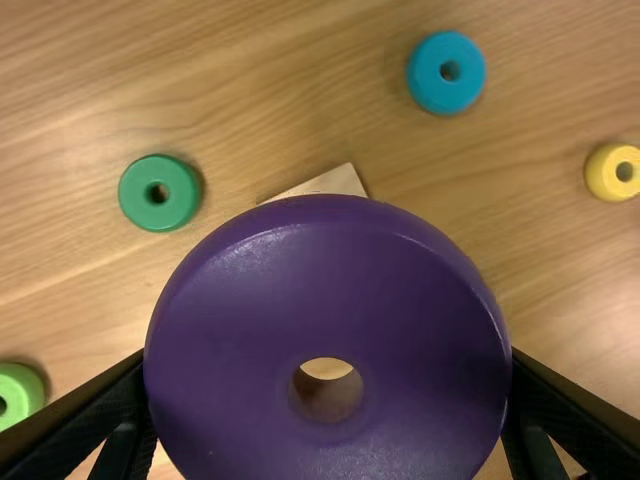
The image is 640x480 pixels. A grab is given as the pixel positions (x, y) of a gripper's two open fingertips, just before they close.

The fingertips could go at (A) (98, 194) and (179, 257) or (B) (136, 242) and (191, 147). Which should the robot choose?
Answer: B

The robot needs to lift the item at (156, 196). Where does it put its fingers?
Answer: [[155, 245], [172, 142]]

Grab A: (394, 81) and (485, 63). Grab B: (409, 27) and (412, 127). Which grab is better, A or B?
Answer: A

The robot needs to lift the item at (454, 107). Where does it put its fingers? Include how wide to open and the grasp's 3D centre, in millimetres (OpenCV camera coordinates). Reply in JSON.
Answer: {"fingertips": [[410, 36], [471, 118]], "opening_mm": 84, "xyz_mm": [96, -131, 318]}

